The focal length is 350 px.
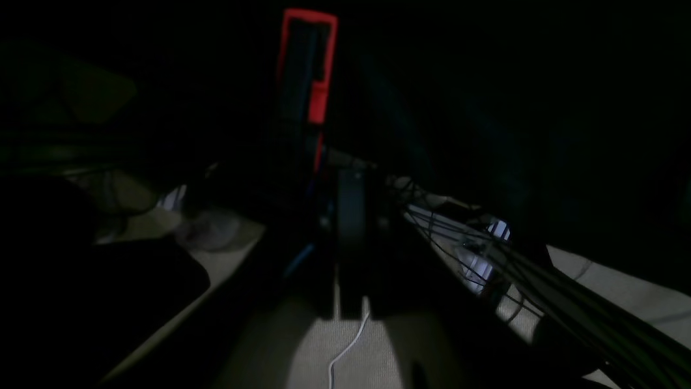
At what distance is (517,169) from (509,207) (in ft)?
0.074

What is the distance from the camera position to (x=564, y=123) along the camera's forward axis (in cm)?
20.3

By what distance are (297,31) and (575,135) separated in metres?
0.164

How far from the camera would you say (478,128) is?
0.206 metres

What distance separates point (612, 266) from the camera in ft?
0.726

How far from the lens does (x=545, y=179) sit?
207mm

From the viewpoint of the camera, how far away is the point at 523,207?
209 millimetres

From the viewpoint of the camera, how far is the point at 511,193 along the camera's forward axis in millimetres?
208

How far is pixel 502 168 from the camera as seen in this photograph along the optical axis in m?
0.207

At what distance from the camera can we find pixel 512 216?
210 mm

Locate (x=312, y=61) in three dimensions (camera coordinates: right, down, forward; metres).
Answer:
(-0.016, -0.065, 0.176)

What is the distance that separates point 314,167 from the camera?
171 mm

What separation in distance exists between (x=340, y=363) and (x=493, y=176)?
897mm

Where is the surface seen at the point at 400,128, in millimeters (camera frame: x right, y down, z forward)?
(32, -38, 206)

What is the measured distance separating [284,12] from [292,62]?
37 millimetres

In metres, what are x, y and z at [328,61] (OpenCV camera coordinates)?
(-0.009, -0.071, 0.193)

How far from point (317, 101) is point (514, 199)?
0.127 metres
